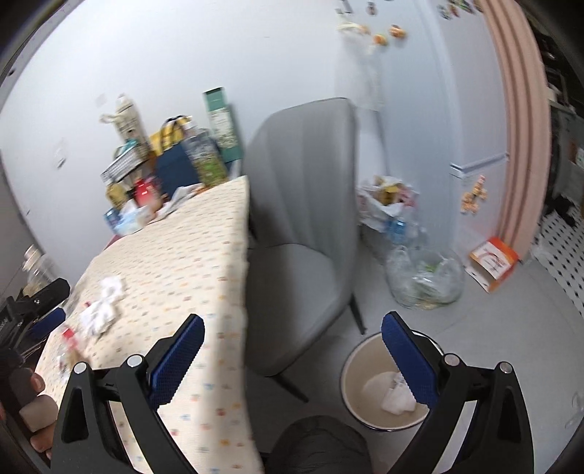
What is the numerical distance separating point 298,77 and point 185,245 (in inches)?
36.66

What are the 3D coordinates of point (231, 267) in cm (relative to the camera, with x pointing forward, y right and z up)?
(32.4, -8.9, -2.6)

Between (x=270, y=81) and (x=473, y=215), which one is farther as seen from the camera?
(x=270, y=81)

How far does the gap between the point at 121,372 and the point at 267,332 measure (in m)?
0.531

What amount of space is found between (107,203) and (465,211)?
1823 millimetres

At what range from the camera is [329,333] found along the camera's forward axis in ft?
3.168

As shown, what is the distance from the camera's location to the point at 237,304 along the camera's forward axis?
28.4 centimetres

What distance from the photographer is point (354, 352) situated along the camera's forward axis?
46.1 cm

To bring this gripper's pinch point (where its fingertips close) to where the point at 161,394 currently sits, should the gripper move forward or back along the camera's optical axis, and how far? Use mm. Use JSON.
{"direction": "back", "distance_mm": 72}

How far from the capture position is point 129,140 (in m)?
0.760

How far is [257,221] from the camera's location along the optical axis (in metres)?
0.816

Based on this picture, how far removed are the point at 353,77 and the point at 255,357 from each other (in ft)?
3.958

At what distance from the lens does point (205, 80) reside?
0.757m

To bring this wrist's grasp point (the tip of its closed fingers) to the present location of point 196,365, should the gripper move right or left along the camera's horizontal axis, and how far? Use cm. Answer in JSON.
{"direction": "left", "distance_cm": 9.8}

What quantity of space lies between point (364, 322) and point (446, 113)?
0.928 m

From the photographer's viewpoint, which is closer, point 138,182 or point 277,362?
point 277,362

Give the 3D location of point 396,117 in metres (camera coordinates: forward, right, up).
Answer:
(0.804, 0.474, 0.603)

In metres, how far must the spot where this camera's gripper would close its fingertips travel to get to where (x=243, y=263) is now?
0.239

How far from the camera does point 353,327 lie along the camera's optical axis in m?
0.945

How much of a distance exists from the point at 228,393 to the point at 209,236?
0.283 meters

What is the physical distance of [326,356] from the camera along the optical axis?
88.3 cm

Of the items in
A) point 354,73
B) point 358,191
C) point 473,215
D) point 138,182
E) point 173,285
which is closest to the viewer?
point 173,285

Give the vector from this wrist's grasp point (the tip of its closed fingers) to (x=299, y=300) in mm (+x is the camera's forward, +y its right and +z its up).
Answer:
(477, 18, -103)

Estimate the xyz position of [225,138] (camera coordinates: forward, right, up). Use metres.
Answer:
(0.877, -0.294, 0.495)

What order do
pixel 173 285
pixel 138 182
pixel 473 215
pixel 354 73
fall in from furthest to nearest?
pixel 354 73 > pixel 473 215 > pixel 138 182 > pixel 173 285

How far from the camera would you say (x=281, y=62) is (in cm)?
76.7

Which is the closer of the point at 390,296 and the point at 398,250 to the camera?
the point at 398,250
